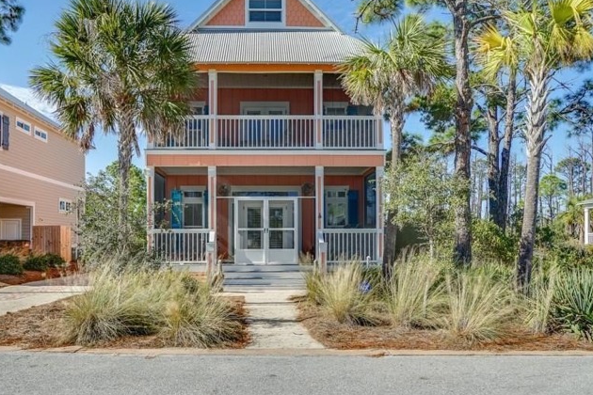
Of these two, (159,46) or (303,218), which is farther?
(303,218)

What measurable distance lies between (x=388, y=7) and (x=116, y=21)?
6726mm

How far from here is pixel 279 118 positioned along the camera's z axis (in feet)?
44.9

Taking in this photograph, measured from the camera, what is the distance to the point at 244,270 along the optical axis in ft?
43.2

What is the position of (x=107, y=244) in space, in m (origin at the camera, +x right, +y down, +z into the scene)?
(-3.47, 0.86, 8.10)

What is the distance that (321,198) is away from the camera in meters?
13.4

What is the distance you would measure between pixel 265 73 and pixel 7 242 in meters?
13.0

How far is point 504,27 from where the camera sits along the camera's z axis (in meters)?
17.3

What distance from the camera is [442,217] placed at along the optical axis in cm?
988

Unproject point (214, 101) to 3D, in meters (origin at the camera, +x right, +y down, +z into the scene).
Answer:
(-2.46, -2.85, 13.42)

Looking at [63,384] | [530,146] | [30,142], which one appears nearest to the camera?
[63,384]

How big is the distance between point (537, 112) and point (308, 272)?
5.31 metres

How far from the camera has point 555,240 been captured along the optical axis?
1386 centimetres

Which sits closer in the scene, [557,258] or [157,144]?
[557,258]

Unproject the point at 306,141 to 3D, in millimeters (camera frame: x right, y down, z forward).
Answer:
(291, -1702, 13894)

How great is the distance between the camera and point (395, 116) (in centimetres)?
1104

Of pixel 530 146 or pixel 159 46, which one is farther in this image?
pixel 159 46

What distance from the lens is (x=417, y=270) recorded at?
7.78 metres

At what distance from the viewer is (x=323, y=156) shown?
13.5 meters

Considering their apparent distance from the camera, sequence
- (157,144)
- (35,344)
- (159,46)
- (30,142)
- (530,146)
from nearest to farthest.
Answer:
1. (35,344)
2. (530,146)
3. (159,46)
4. (157,144)
5. (30,142)

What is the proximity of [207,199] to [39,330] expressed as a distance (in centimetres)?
943

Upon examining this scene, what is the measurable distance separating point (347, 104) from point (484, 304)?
10584 mm

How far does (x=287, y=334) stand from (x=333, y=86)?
10796mm
